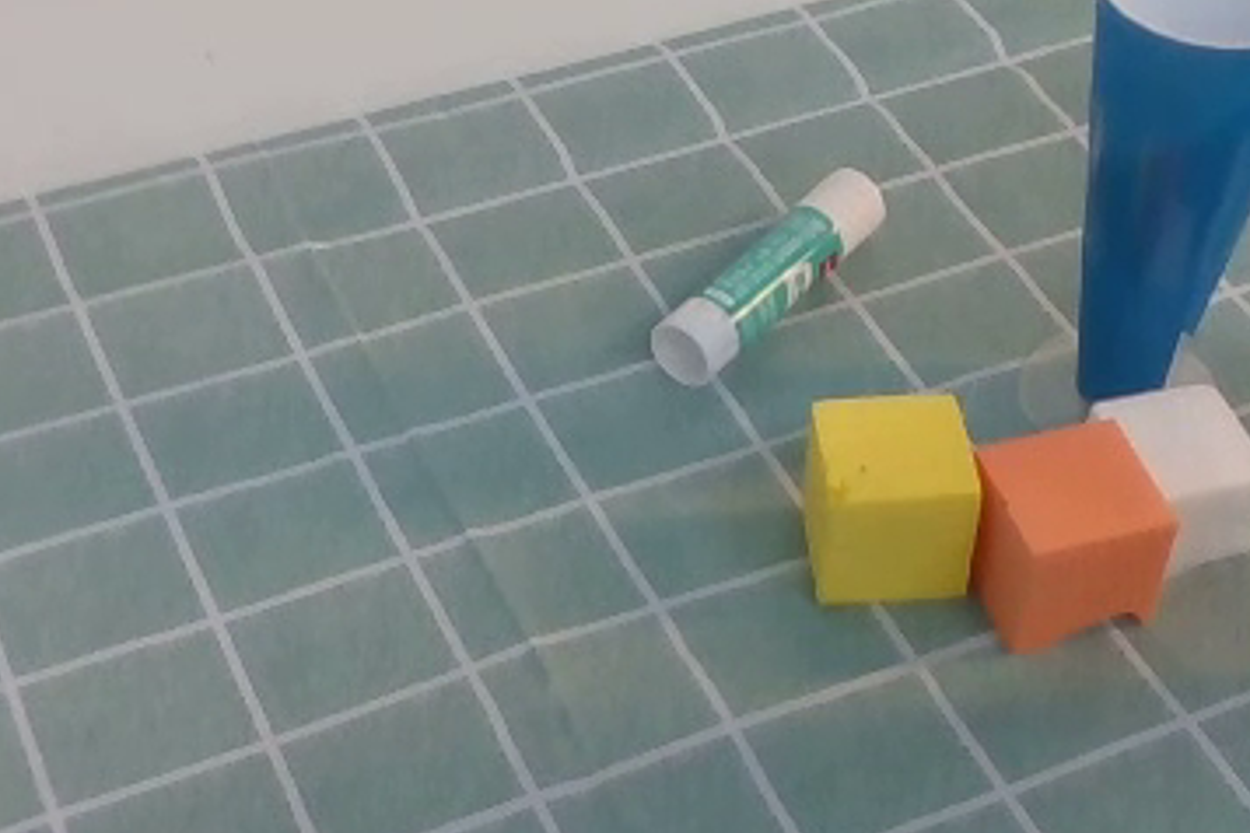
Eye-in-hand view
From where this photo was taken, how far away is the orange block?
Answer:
481 mm
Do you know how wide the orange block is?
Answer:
45 mm
